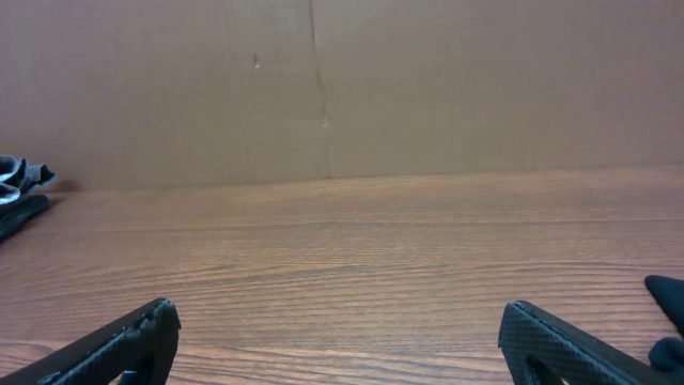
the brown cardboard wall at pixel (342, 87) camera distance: 57cm
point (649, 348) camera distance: 28cm
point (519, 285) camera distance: 35cm
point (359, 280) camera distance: 39cm
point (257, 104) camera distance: 60cm
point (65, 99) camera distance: 63cm
